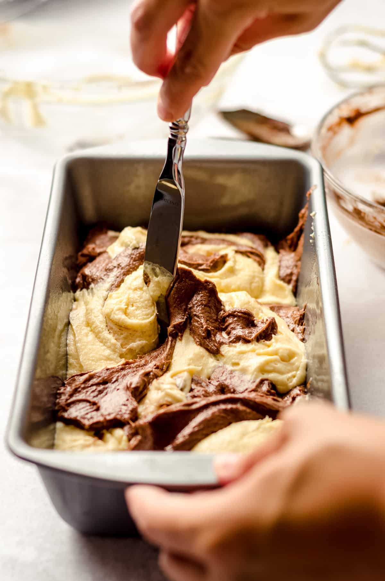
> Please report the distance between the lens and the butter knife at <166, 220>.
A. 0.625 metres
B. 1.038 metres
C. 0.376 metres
C
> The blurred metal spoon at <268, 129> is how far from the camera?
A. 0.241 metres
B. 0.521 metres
B
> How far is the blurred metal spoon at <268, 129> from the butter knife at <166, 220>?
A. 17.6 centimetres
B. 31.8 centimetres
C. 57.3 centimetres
A
